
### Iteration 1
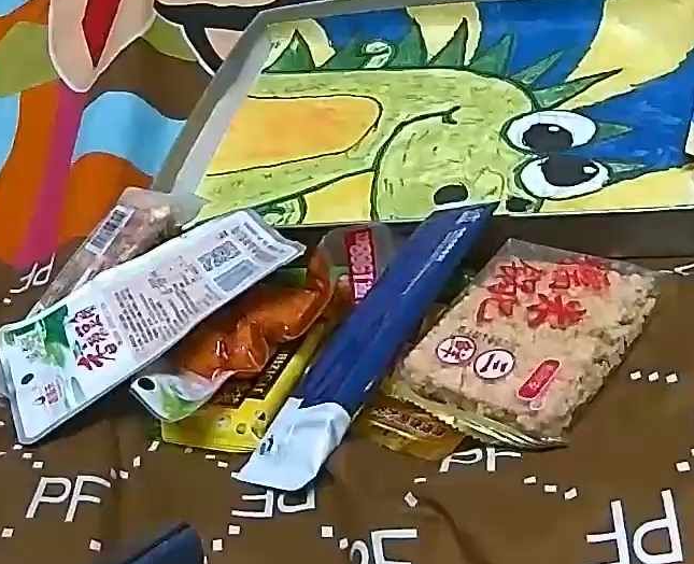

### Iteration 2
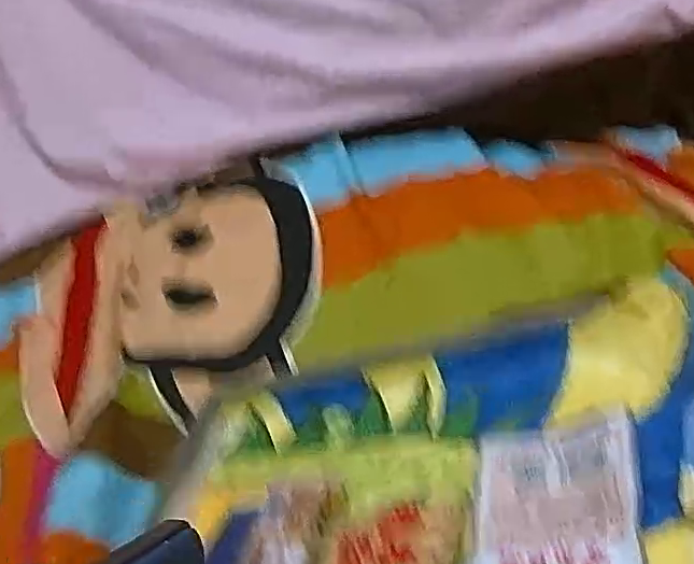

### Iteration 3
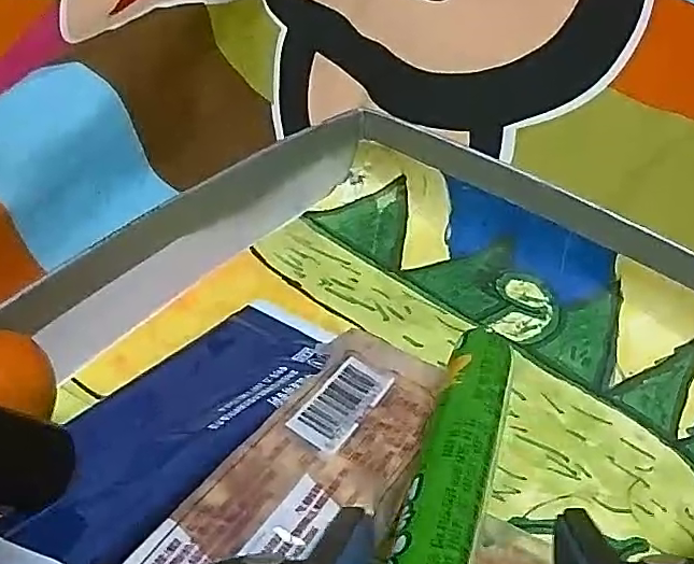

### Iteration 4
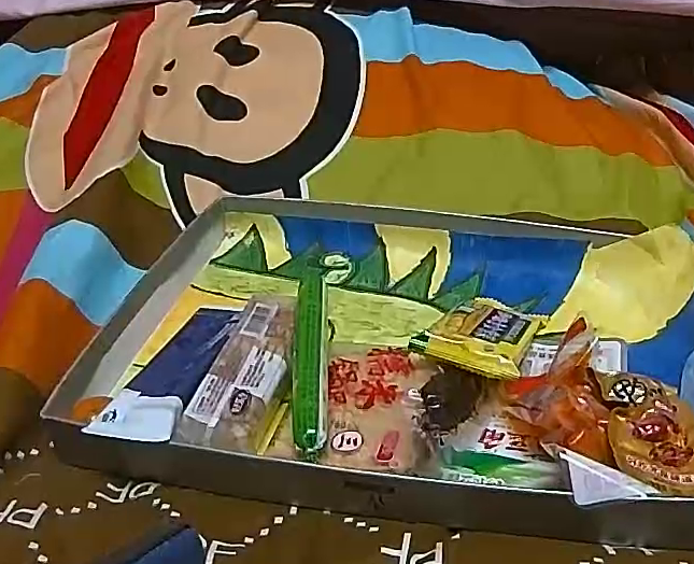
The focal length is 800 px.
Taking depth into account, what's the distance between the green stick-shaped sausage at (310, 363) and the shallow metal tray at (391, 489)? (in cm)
9.3 cm
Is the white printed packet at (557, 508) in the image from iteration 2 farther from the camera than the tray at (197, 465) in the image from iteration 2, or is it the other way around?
the tray
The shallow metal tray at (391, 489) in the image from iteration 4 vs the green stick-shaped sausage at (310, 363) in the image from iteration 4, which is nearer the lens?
the shallow metal tray
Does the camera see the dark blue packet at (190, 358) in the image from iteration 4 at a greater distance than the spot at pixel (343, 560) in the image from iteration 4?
yes
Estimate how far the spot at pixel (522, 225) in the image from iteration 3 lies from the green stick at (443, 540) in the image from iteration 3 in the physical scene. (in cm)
17.5 cm
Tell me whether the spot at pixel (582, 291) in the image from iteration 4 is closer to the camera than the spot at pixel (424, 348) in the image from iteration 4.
no
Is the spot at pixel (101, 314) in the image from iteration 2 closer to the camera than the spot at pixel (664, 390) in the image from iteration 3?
no
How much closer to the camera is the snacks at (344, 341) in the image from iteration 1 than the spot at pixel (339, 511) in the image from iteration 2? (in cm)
12.2 cm
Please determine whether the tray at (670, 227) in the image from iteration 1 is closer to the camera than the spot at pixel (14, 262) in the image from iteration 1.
yes
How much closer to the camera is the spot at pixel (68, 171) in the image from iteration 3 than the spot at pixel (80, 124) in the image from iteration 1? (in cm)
30.9 cm
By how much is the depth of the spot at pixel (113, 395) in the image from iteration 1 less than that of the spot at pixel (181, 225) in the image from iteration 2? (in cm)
37.0 cm
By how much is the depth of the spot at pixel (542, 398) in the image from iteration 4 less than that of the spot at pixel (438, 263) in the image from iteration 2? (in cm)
23.2 cm
